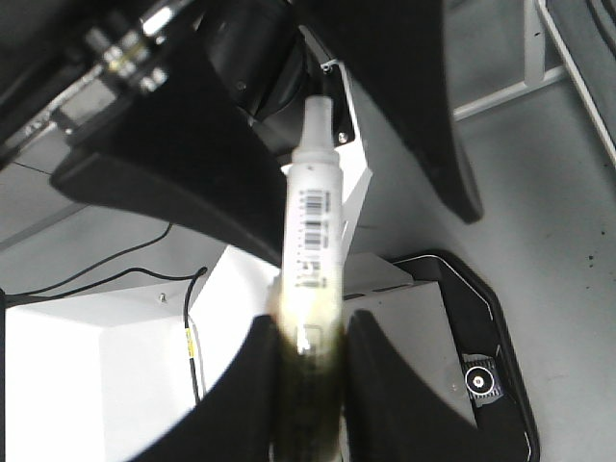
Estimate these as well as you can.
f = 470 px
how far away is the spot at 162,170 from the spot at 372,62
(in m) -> 0.048 meters
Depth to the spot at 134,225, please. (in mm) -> 1506 millimeters
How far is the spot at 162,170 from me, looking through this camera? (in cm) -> 9.6 centimeters
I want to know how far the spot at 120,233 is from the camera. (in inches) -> 60.0 inches
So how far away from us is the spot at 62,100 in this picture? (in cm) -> 9.3 centimeters
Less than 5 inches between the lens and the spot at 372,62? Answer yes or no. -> Yes
